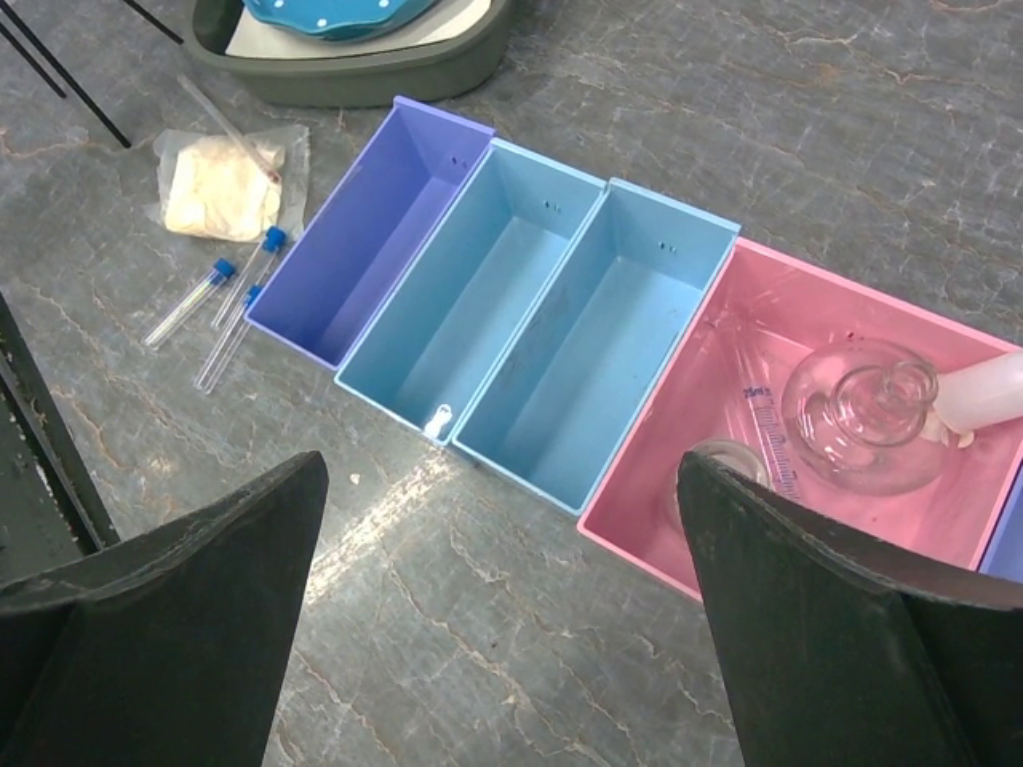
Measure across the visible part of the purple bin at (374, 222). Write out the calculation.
Actual span ≈ 17.3 cm
Edges: (290, 344), (448, 113)
Apparent span = √((448 − 290)² + (344 − 113)²) = 280 px
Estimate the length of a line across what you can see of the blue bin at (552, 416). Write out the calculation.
Actual span ≈ 17.6 cm
Edges: (515, 478), (673, 202)
Apparent span = √((673 − 515)² + (478 − 202)²) = 318 px
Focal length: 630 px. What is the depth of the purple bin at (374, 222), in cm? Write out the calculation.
Distance from the camera = focal length × actual span ÷ apparent span = 630 × 17.3 ÷ 280 = 38.9 cm
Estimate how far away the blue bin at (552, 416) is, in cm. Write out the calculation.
Distance from the camera = focal length × actual span ÷ apparent span = 630 × 17.6 ÷ 318 = 34.9 cm
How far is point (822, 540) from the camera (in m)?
0.091
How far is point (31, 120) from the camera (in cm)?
55.7
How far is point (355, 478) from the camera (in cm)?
39.1
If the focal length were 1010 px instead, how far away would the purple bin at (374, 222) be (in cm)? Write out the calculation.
Distance from the camera = focal length × actual span ÷ apparent span = 1010 × 17.3 ÷ 280 = 62.4 cm
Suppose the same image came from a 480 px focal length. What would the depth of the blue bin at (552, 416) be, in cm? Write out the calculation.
Distance from the camera = focal length × actual span ÷ apparent span = 480 × 17.6 ÷ 318 = 26.6 cm
